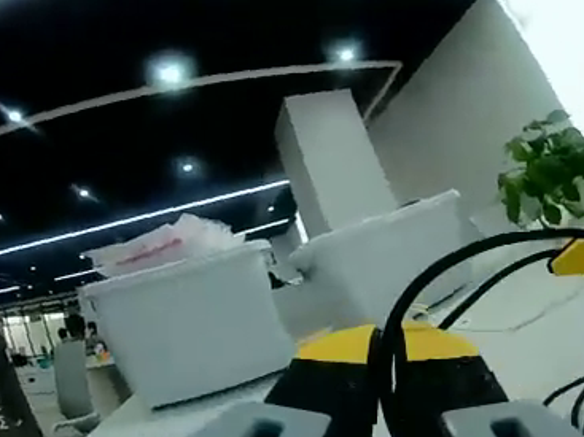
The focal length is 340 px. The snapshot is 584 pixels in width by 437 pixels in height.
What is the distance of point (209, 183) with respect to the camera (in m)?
4.903

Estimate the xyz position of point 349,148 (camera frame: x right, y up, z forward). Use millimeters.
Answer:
(554, 682, 3193)

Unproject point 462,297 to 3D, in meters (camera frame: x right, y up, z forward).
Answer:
(0.365, -0.191, 0.667)

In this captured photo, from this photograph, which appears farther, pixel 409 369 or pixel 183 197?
pixel 183 197

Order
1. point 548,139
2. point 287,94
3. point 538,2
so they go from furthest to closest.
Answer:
point 287,94
point 538,2
point 548,139

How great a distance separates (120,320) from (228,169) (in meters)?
4.231

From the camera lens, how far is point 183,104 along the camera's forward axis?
3.217 metres

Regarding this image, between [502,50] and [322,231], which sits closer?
[502,50]

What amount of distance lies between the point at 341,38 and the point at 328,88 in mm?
822

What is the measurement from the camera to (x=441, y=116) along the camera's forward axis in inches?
125.16

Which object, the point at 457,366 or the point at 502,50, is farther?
the point at 502,50

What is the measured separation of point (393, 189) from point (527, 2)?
9.938 feet

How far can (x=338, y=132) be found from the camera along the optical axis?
126.75 inches

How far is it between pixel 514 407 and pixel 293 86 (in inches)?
143.55

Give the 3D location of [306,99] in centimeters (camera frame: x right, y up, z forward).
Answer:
(11.6, 119.9, 326.7)

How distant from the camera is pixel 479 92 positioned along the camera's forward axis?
8.431 feet

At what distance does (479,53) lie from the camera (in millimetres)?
2409

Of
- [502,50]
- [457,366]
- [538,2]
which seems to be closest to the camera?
[457,366]

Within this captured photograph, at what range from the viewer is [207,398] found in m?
0.629

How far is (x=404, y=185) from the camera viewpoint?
416.8 cm

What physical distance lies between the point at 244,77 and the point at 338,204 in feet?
4.638

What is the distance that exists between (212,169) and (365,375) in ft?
15.383

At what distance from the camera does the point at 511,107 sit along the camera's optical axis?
2.270 m
